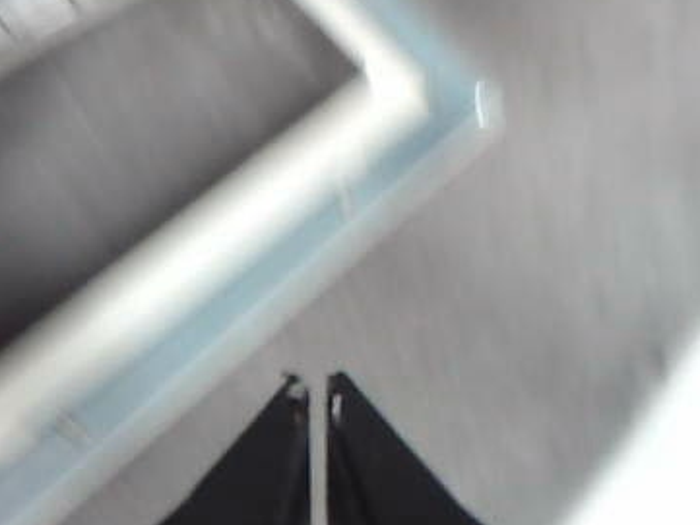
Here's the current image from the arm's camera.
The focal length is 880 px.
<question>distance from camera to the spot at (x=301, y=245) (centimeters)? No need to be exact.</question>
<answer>About 31 cm</answer>
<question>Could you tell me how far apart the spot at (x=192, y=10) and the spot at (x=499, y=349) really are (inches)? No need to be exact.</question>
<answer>About 8 in</answer>
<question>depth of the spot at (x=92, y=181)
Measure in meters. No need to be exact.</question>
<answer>About 0.33 m</answer>
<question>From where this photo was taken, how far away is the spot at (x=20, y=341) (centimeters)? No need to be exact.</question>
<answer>About 30 cm</answer>
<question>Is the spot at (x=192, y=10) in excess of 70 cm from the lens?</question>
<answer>No</answer>
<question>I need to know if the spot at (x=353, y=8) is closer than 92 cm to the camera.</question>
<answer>Yes</answer>
